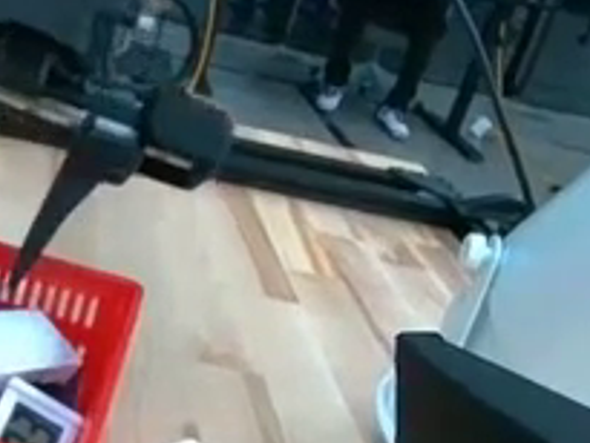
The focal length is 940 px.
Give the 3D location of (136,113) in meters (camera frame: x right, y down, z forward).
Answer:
(-0.066, -0.045, 0.385)

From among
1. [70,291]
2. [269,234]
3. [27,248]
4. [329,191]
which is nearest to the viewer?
[27,248]

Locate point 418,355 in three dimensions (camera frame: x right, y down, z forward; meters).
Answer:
(0.012, 0.014, 0.105)

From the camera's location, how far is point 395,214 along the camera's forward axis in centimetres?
83.9

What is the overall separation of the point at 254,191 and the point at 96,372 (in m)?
0.39

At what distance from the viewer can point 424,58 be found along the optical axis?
4.43 m

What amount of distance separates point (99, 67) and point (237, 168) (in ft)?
1.41

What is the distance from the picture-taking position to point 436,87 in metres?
4.64

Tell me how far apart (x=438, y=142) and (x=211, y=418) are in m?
3.75

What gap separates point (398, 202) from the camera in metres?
0.84

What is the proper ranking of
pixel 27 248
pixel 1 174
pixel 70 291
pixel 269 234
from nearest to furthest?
pixel 27 248
pixel 70 291
pixel 1 174
pixel 269 234

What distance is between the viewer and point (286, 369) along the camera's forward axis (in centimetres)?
52.8

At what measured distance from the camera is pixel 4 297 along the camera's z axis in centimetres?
42.4

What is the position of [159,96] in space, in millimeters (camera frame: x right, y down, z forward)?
(-56, -52, 384)

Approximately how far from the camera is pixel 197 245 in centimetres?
64.9

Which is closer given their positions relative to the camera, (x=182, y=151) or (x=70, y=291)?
(x=182, y=151)

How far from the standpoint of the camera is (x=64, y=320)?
0.43 meters

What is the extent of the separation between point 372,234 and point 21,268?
0.43 metres

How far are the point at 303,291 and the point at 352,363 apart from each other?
0.09m

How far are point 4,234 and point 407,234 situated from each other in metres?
0.36

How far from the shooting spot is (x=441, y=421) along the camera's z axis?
9.8 cm

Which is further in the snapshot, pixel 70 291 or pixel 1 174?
pixel 1 174
